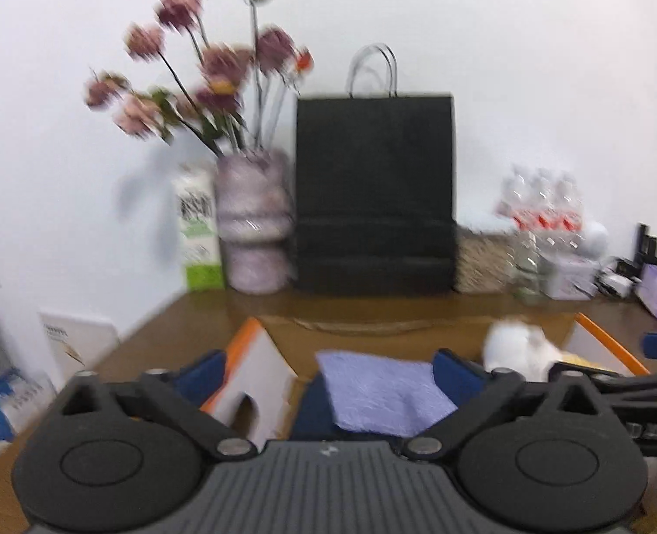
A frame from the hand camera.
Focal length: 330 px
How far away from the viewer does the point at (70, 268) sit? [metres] about 0.737 metres
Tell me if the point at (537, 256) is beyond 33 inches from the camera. no
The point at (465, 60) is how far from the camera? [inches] about 19.4 inches
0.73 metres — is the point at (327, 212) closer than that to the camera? yes
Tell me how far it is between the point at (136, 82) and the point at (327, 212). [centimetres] about 56.6 centimetres
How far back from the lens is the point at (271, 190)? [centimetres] about 50.8 centimetres
